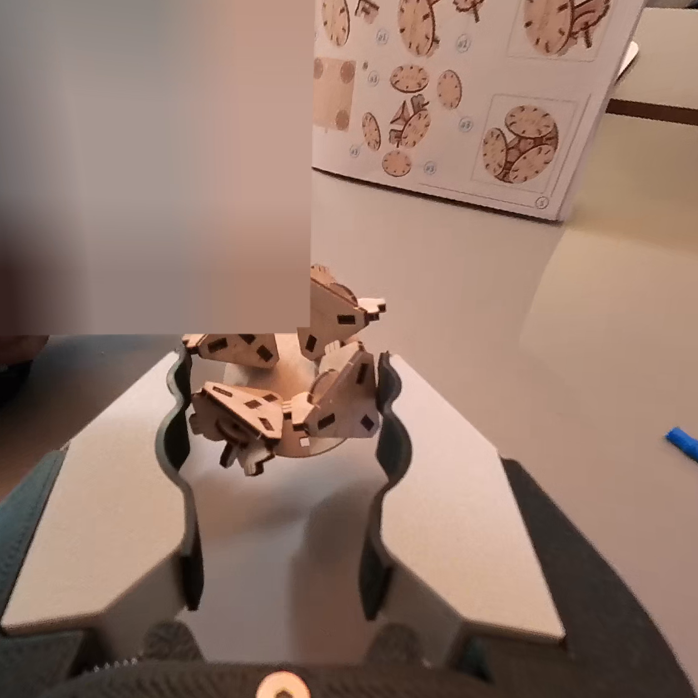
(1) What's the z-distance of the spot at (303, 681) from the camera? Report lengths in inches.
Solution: roughly 1.9 in
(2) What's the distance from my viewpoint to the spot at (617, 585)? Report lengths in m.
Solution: roughly 0.070 m
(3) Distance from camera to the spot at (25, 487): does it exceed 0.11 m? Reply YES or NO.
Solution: NO
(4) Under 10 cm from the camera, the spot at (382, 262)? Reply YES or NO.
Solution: NO
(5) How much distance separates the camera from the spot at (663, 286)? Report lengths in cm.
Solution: roughly 24.0 cm
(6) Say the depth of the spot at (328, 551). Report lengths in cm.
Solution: roughly 16.3 cm
